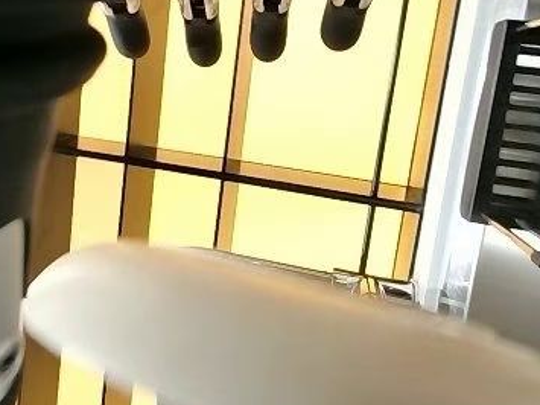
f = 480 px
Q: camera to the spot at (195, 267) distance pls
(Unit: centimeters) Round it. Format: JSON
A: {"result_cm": 14}
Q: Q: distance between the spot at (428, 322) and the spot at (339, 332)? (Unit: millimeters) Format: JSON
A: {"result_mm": 26}
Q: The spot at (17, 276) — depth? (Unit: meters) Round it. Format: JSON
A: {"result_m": 0.07}
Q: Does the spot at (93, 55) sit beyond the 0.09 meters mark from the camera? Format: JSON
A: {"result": false}
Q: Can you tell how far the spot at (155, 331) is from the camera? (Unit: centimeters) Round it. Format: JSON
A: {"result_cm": 13}
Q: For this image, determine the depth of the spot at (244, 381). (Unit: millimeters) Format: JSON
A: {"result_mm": 128}
